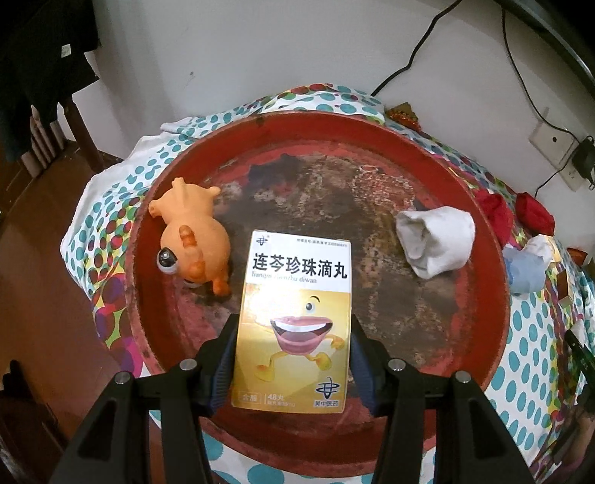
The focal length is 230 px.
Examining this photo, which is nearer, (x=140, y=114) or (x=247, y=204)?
(x=247, y=204)

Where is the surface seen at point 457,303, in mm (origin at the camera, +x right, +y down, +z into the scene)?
(147, 53, 171)

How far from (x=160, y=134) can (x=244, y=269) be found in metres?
0.576

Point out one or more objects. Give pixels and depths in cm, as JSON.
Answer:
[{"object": "round red tray", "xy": [490, 283], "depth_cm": 16.3}, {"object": "rolled white sock", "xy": [435, 241], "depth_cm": 15.2}, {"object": "orange rubber pig toy", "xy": [193, 237], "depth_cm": 12.0}]

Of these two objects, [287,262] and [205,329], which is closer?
[287,262]

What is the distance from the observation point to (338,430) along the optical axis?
113mm

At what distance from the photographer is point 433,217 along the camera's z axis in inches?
6.25

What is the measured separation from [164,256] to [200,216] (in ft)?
0.110

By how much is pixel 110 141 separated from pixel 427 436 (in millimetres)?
1475

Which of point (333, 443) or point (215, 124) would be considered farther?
point (215, 124)

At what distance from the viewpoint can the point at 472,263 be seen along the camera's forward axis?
0.193m

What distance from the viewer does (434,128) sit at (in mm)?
327

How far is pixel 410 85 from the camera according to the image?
0.292 m

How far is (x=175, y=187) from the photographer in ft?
0.470

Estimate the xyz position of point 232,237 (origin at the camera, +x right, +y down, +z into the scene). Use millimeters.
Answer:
(-53, -4, 183)

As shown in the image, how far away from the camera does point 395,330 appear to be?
15.5 cm

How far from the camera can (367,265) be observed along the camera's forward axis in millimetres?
182

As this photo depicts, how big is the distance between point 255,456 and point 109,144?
1437 millimetres
